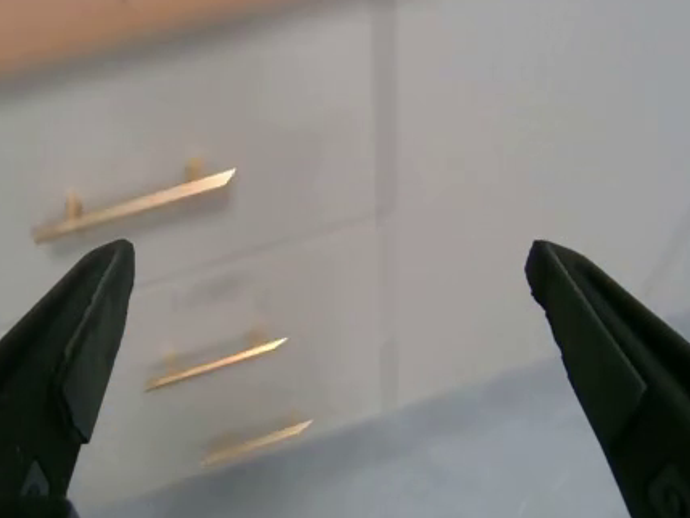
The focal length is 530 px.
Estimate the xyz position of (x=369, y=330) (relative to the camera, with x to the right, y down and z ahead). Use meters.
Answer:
(0.028, 0.089, 0.652)

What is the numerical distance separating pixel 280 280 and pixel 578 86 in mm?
327

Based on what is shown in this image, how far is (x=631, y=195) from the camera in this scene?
2.130 feet

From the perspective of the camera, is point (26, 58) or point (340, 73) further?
point (340, 73)

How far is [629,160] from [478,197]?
0.604 ft

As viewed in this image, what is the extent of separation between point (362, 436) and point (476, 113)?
0.63 m

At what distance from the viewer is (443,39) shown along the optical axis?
404mm

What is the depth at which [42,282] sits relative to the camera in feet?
1.36

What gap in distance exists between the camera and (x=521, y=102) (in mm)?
479

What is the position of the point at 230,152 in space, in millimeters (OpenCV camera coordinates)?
(-89, -83, 400)

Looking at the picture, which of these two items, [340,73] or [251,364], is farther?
[251,364]

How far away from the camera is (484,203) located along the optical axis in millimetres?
560

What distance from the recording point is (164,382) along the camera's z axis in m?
0.56

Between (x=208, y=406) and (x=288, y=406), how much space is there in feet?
0.39

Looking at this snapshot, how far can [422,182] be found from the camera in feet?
1.65

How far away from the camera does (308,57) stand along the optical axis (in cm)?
37.0

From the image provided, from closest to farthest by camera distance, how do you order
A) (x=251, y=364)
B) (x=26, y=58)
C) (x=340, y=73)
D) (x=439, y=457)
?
(x=26, y=58) → (x=340, y=73) → (x=251, y=364) → (x=439, y=457)

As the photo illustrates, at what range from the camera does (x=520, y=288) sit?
70.7 cm

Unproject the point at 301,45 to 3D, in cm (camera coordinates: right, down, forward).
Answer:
(-3.1, -14.7, 36.3)

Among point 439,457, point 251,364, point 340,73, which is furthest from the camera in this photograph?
point 439,457

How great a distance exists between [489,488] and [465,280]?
40.6 cm

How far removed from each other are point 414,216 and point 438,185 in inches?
1.55
